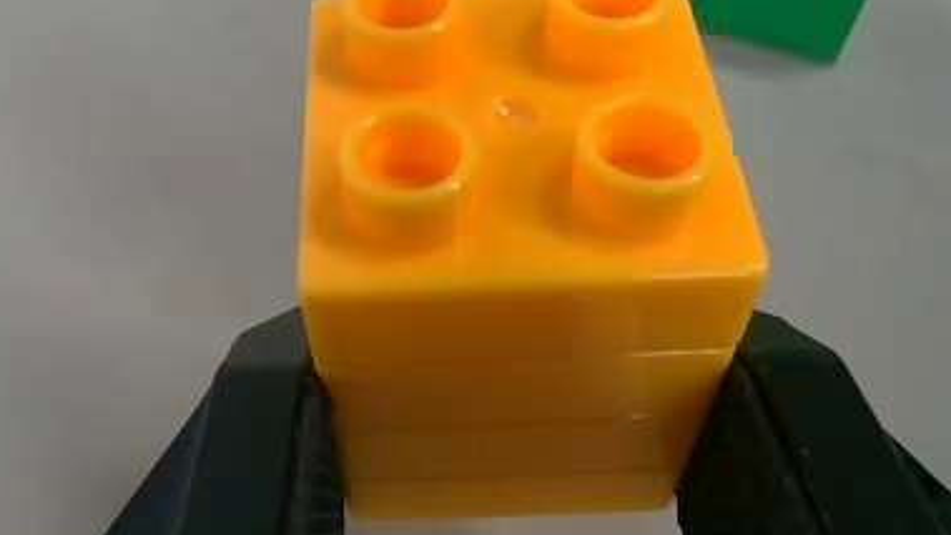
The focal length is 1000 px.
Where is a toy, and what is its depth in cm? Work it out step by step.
Location: (538, 262)
Opposite edges: (303, 244), (757, 226)
Span in the image = √((757 - 303)² + (244 - 226)²) = 454 px
Actual span ≈ 3.2 cm
Distance = focal length · actual span / span in the image = 1000 · 3.2 / 454 = 7.0 cm
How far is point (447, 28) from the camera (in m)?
0.078
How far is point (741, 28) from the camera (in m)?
0.189
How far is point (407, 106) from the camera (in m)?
0.074
